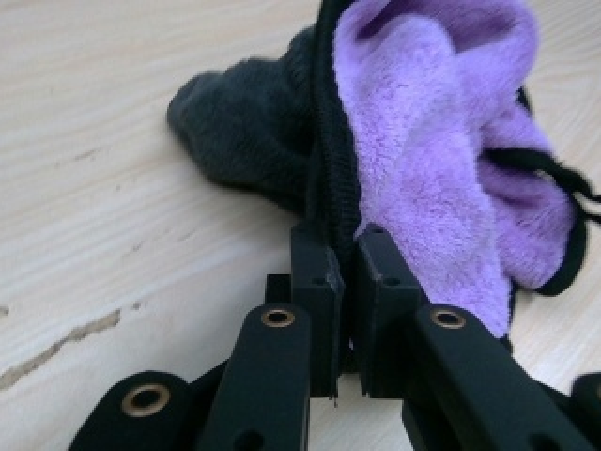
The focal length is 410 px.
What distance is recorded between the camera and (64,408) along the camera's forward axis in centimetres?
12.5

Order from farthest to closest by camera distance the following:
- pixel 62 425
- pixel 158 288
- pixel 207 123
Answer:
pixel 207 123 → pixel 158 288 → pixel 62 425

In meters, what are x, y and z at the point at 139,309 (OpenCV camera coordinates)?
(-0.059, 0.031, 0.148)

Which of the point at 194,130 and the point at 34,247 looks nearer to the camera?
the point at 34,247

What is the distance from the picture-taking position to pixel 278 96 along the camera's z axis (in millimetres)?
170

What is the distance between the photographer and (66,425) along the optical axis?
12.3 cm

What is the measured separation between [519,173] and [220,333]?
13.0 cm

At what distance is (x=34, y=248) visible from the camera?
155 mm

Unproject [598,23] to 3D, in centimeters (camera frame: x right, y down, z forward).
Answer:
(28.6, -19.4, 38.9)

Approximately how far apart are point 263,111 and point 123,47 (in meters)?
0.13

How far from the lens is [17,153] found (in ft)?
0.60

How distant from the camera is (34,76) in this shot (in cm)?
21.5

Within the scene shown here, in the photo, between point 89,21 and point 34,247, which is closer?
point 34,247

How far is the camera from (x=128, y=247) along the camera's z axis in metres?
0.16

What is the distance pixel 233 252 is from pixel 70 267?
62mm

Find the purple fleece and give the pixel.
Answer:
(438,141)

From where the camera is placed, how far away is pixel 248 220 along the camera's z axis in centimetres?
18.0

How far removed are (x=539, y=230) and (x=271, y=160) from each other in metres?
0.11
